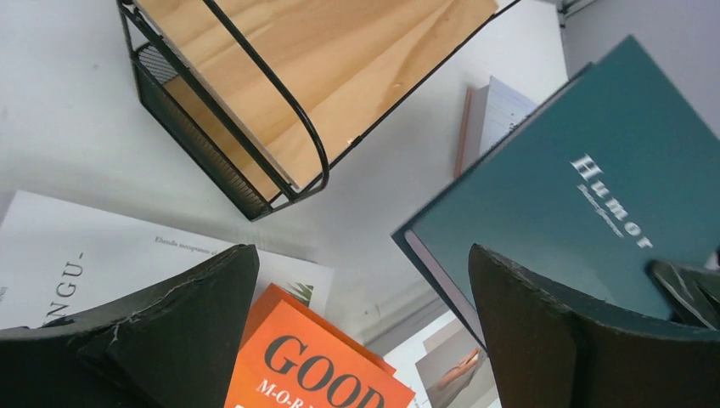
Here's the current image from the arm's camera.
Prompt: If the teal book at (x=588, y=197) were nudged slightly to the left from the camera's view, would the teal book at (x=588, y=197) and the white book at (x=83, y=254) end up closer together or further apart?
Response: Closer together

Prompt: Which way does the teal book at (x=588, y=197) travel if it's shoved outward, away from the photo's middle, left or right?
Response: Right

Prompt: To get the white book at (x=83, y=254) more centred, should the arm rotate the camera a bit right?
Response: No

